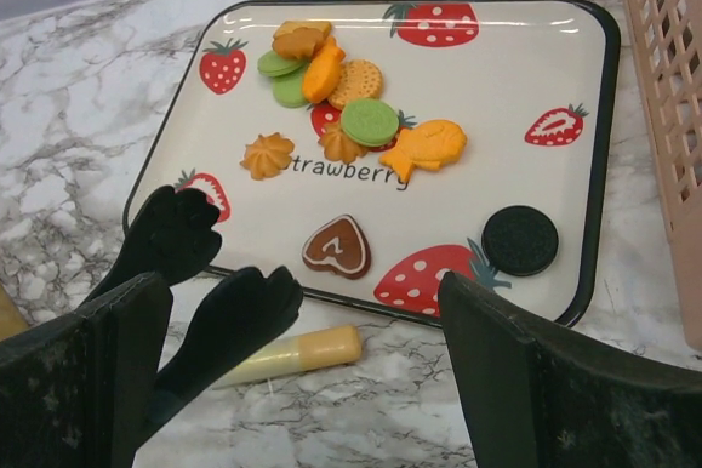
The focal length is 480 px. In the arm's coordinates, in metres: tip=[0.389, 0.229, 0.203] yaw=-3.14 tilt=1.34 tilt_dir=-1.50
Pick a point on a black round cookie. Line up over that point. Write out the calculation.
Black round cookie: at (520, 238)
Spot straight below the gripper: (396, 373)
Error right in the image ≈ 0.088 m
Error up in the image ≈ 0.075 m
Image right, in the arm's axes = (cos(yaw), sin(yaw)) = (cos(-3.14), sin(-3.14)) = (-1.000, -0.002)
Image up, in the arm's axes = (-sin(yaw), cos(yaw)) = (0.002, -1.000)
Move = error right * image right + error up * image up = 0.088 * (-1.000, -0.002) + 0.075 * (0.002, -1.000) = (-0.088, -0.075) m
New position = tip + move = (0.389, 0.229) + (-0.088, -0.075) = (0.301, 0.154) m
Length of the move = sqrt((-0.088)^2 + (-0.075)^2) = 0.116 m
Lined up before moving (within 0.02 m)? 0.116 >= 0.02, so no
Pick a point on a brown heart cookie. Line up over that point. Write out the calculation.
Brown heart cookie: at (336, 249)
Spot straight below the gripper: (396, 373)
Error right in the image ≈ -0.033 m
Error up in the image ≈ 0.084 m
Image right, in the arm's axes = (cos(yaw), sin(yaw)) = (cos(-3.14), sin(-3.14)) = (-1.000, -0.002)
Image up, in the arm's axes = (-sin(yaw), cos(yaw)) = (0.002, -1.000)
Move = error right * image right + error up * image up = -0.033 * (-1.000, -0.002) + 0.084 * (0.002, -1.000) = (0.033, -0.084) m
New position = tip + move = (0.389, 0.229) + (0.033, -0.084) = (0.422, 0.145) m
Length of the move = sqrt(0.033^2 + (-0.084)^2) = 0.090 m
Lined up before moving (within 0.02 m)? 0.090 >= 0.02, so no
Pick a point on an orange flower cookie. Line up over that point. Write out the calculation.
Orange flower cookie: at (267, 155)
Spot straight below the gripper: (396, 373)
Error right in the image ≈ -0.088 m
Error up in the image ≈ 0.173 m
Image right, in the arm's axes = (cos(yaw), sin(yaw)) = (cos(-3.14), sin(-3.14)) = (-1.000, -0.002)
Image up, in the arm's axes = (-sin(yaw), cos(yaw)) = (0.002, -1.000)
Move = error right * image right + error up * image up = -0.088 * (-1.000, -0.002) + 0.173 * (0.002, -1.000) = (0.088, -0.173) m
New position = tip + move = (0.389, 0.229) + (0.088, -0.173) = (0.477, 0.056) m
Length of the move = sqrt(0.088^2 + (-0.173)^2) = 0.194 m
Lined up before moving (within 0.02 m)? 0.194 >= 0.02, so no
